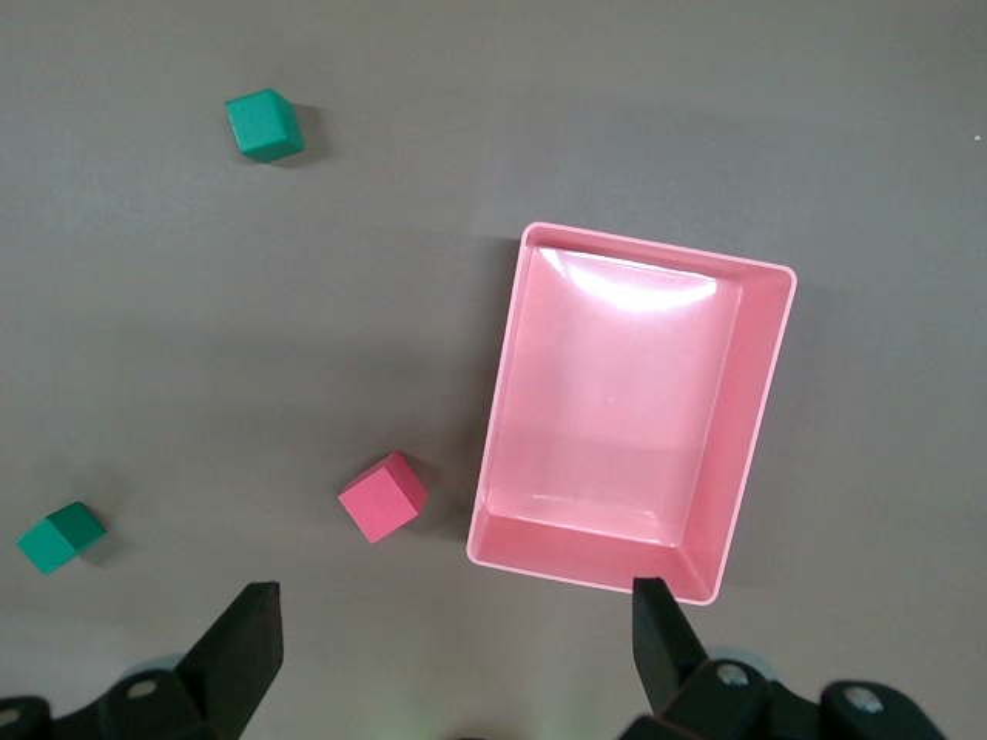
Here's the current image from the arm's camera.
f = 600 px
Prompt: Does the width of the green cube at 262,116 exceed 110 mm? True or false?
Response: False

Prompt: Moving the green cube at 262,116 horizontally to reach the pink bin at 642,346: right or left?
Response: Right

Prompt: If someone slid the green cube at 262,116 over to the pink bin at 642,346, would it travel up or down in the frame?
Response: Down

